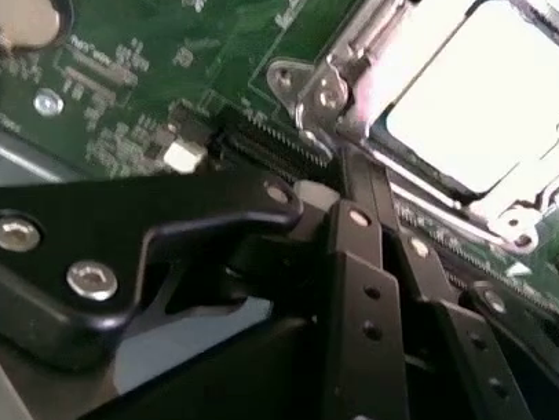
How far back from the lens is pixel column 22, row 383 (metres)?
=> About 0.068 m.
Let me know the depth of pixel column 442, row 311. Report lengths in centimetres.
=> About 9.5 cm.
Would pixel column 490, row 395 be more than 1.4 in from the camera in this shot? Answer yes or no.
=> Yes.
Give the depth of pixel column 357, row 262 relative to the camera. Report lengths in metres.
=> About 0.098 m.
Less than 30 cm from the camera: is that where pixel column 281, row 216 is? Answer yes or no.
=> Yes.
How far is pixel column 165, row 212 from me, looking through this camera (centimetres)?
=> About 9.3 cm.
